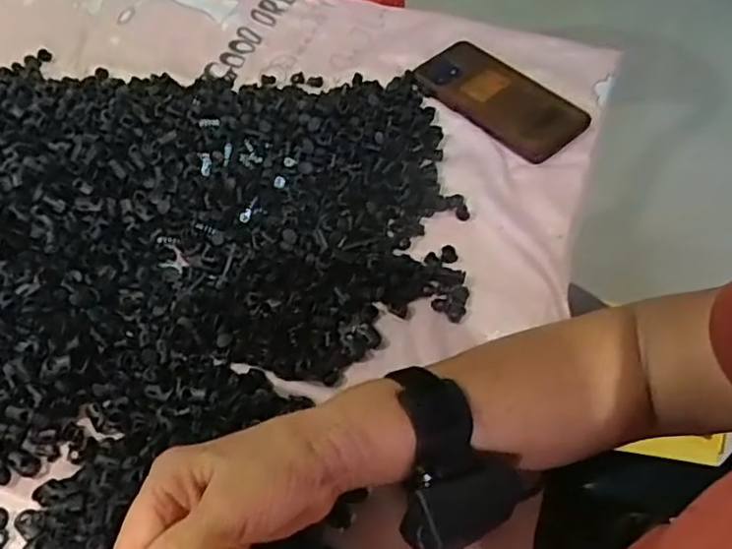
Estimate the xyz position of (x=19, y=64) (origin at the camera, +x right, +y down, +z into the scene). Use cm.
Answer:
(-36.7, -22.2, 67.1)

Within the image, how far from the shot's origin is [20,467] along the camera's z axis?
1.388ft

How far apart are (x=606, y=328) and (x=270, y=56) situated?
17.44 inches

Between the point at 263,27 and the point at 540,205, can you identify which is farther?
the point at 263,27

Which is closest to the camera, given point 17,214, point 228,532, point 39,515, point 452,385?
point 228,532

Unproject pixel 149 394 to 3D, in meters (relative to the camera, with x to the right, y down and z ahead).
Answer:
(-0.147, 0.081, 0.428)

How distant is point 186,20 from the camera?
70.4 centimetres

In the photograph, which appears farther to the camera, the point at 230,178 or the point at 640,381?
the point at 230,178

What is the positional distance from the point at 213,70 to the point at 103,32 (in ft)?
0.50

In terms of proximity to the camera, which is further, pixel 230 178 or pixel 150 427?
pixel 230 178

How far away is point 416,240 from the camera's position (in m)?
0.51

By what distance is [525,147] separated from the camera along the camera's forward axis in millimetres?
559

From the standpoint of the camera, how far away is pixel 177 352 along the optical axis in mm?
454

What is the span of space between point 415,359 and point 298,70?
341 millimetres

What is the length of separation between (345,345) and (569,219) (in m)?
0.21

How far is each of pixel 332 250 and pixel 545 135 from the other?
223mm

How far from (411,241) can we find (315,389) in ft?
0.48

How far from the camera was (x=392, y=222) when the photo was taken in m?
0.52

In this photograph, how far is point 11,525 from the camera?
0.40 metres

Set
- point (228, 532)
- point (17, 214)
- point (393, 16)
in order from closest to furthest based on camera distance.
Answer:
point (228, 532) < point (17, 214) < point (393, 16)

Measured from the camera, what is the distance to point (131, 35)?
27.34 inches

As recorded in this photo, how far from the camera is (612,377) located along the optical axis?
376 millimetres

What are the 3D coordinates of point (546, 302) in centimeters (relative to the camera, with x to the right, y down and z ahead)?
(13.5, 2.1, 47.4)
